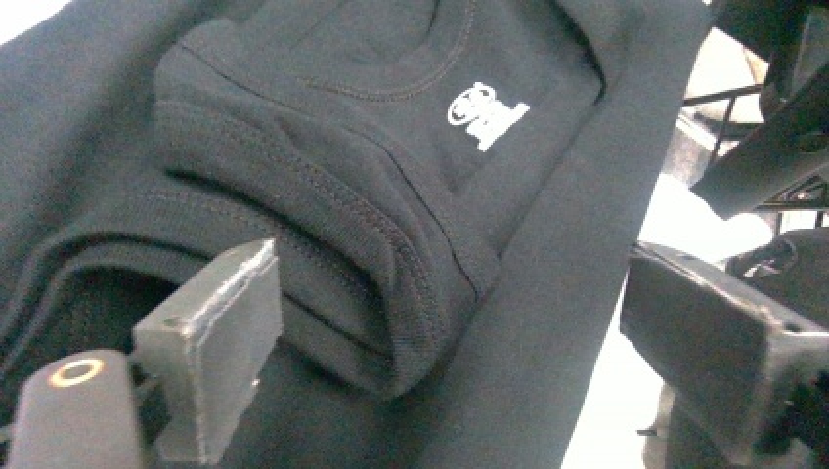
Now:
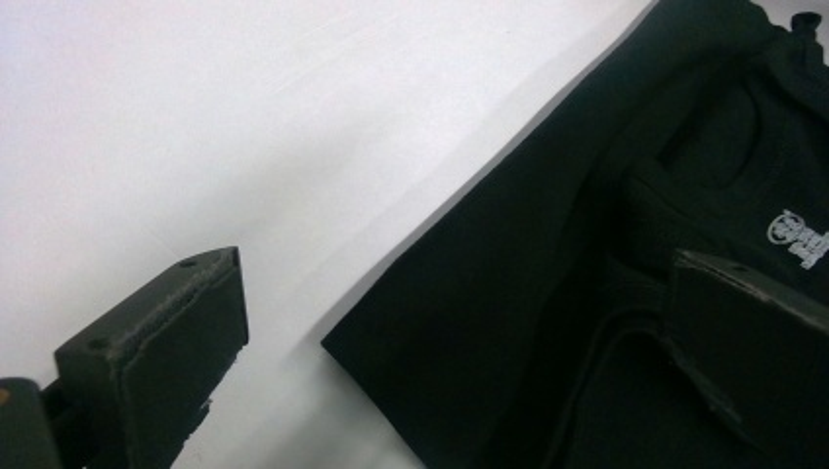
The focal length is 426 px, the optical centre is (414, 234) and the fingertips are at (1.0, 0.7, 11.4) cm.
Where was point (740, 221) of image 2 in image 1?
[410, 102]
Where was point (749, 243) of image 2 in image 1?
[422, 127]
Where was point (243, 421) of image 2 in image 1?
out of view
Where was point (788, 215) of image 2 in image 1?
[478, 89]
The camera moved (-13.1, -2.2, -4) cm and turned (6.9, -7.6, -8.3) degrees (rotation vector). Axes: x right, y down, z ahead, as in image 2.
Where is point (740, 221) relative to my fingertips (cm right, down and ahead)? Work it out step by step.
Same point in image 1: (410, 102)
Lens distortion: small
Without the rotation = (410, 102) rotated by (-6.9, 7.6, 8.3) degrees = (481, 160)
Disparity in x = 481 - 740 = -259 px
Pixels from centre = 481 - 414 = 67 px
Depth = (focal length · move right - pixels from centre · move ahead) / disparity = (426 · (-13.1) - 67 · (-4)) / (-259) = (-5580.6 - (-268)) / (-259) = -5312.6 / (-259) = 20.5 cm
Right of the camera ≈ 15.9 cm
Down from the camera ≈ -0.6 cm
Offset = (right, down, depth) - fingertips = (15.9, -0.6, 20.5) - (1.0, 0.7, 11.4) = (14.9, -1.3, 9.1) cm
Between the fingers? no
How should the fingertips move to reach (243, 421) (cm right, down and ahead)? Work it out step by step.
Same point in image 1: out of view, so can't triangulate
Depth by eye ≈ 13.4 cm
Right of the camera = (x - centre x) · depth / focal length = (243 - 414) · 13.4 / 426 = -5.4 cm
Down from the camera = (y - centre y) · depth / focal length = (421 - 234) · 13.4 / 426 = 5.9 cm
Offset = (right, down, depth) - fingertips = (-5.4, 5.9, 13.4) - (1.0, 0.7, 11.4) = (-6.4, 5.2, 2.0) cm
Between the fingers? no
